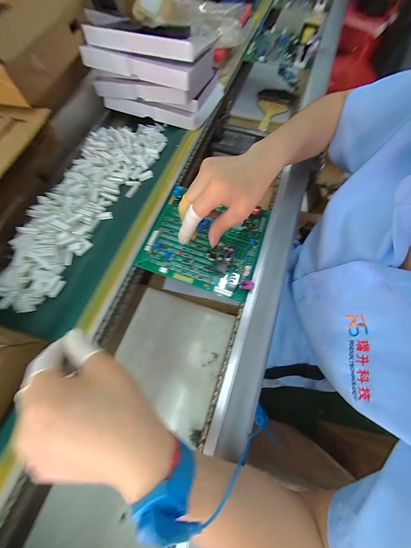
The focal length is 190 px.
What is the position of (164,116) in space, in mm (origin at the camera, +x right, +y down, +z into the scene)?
(-86, -331, 399)

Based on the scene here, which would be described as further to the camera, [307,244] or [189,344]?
[189,344]

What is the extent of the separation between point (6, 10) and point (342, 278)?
73.2 centimetres

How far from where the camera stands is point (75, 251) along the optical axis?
0.30m

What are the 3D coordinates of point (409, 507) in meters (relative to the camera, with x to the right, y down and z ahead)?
(0.145, 0.166, 0.134)

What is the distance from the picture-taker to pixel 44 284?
0.918 feet

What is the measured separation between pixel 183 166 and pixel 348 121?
0.894 feet

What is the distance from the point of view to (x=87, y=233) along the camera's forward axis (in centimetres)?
32.5

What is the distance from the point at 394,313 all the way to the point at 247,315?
15.4 cm

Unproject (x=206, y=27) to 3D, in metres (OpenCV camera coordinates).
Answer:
(0.002, -0.623, 0.479)

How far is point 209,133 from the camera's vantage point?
45.0cm

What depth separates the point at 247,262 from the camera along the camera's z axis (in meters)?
0.31

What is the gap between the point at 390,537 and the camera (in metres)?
0.13

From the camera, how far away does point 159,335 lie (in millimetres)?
370

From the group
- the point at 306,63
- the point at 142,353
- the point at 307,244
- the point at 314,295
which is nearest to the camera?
the point at 314,295

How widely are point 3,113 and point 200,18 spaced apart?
0.51m

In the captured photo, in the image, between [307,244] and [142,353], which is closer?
[307,244]

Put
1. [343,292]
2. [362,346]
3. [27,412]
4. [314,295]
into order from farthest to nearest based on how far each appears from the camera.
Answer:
[314,295]
[343,292]
[362,346]
[27,412]

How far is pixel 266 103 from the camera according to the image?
1.928 feet

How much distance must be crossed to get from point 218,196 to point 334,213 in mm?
162

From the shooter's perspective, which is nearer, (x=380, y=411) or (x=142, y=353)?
(x=380, y=411)

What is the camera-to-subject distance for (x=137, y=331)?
0.37m

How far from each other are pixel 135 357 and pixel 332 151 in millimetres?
477
